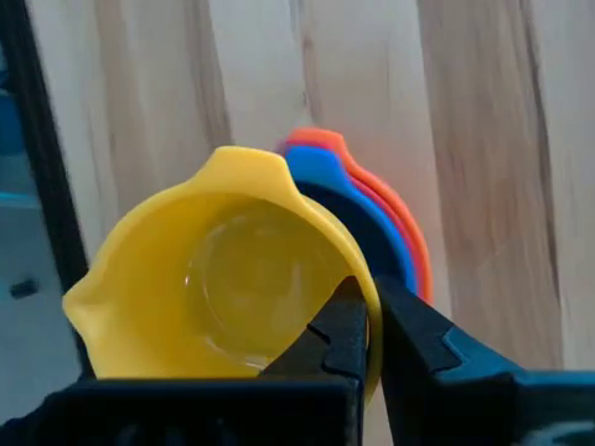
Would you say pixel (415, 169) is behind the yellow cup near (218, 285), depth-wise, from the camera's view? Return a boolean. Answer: True
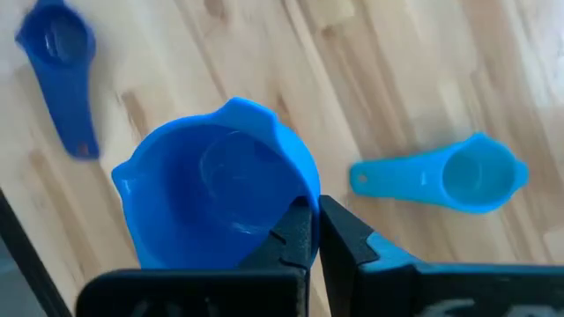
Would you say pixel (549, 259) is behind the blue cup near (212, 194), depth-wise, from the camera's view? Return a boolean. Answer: True
